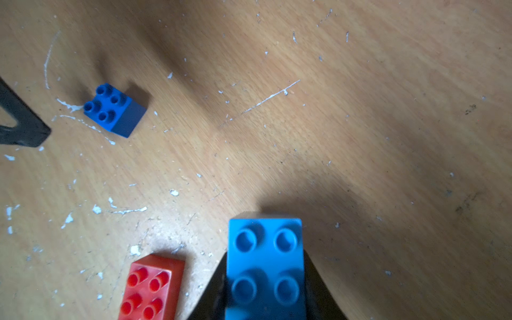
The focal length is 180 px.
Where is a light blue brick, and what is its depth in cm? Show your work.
Location: (265, 249)
Endpoints: (226, 267), (303, 267)
Apparent span = 303 − 226 = 77 px
Actual span ≈ 3.1 cm
Distance from the camera = focal length × actual span / apparent span = 180 × 3.1 / 77 = 7.2 cm
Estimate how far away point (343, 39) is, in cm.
17.2
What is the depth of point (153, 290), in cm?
12.0
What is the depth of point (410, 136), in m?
0.15
